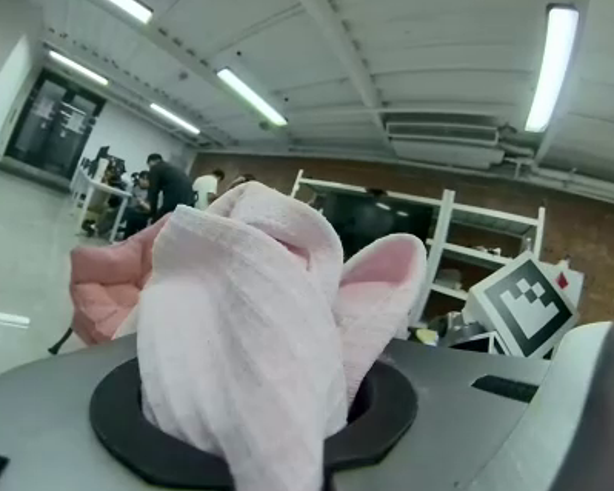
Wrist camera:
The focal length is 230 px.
From the lens, the spot at pixel (337, 193) is about 2.89 metres away.
From the lens, the spot at pixel (140, 219) is about 2.45 metres away.
From the lens, the spot at pixel (82, 331) is about 0.65 metres away.
From the lens, the spot at pixel (367, 234) is about 2.63 metres away.
From the lens, the spot at pixel (56, 322) is about 0.86 metres away.
From the lens, the spot at pixel (336, 31) is about 1.53 metres away.
